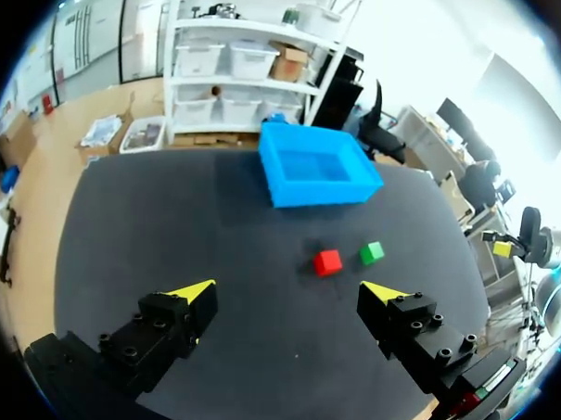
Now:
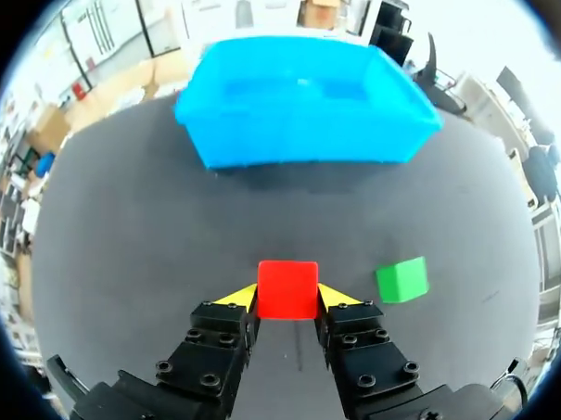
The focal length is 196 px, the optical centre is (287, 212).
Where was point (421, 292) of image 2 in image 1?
[381, 256]
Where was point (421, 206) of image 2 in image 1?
[373, 223]
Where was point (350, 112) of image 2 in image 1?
[346, 185]
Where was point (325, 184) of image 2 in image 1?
[330, 215]
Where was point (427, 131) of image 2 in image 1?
[375, 187]
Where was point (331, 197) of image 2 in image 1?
[334, 221]
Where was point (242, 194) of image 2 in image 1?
[297, 221]
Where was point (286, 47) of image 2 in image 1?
[302, 134]
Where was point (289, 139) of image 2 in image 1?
[319, 196]
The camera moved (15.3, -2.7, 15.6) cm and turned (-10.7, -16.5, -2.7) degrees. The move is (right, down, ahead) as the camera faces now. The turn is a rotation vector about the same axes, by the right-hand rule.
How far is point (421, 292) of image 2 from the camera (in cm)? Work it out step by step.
In image 1: (381, 256)
Lens distortion: too large to triangulate
Depth: about 11.5 cm
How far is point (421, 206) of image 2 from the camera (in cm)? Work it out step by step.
In image 1: (373, 223)
Lens distortion: too large to triangulate
Depth: about 17.5 cm
